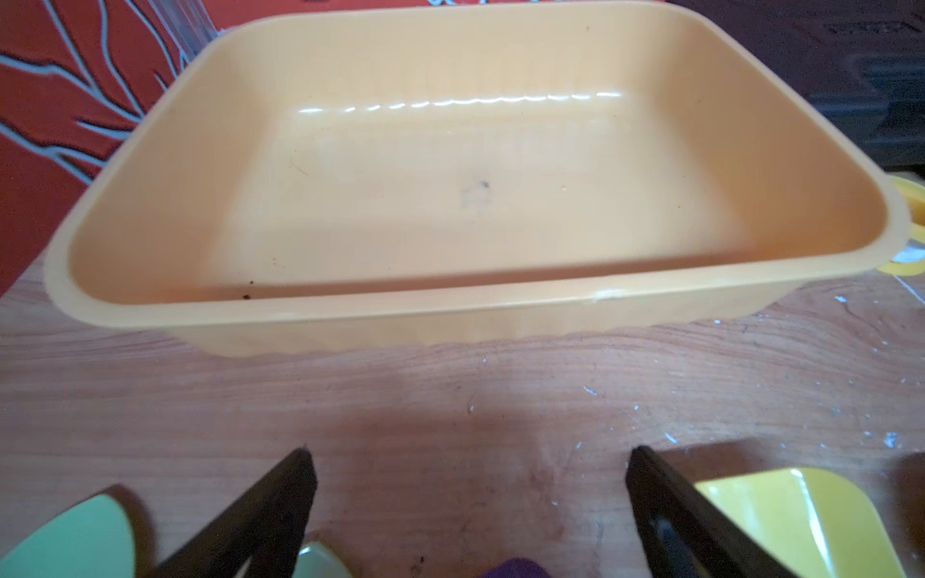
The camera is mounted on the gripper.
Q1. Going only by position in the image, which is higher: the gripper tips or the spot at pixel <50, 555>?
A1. the gripper tips

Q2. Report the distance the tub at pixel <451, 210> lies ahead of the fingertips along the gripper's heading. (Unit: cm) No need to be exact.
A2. 16 centimeters

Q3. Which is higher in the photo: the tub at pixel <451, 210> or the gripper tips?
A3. the tub at pixel <451, 210>

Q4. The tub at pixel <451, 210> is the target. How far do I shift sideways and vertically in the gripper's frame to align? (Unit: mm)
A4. left 11 millimeters; up 27 millimeters

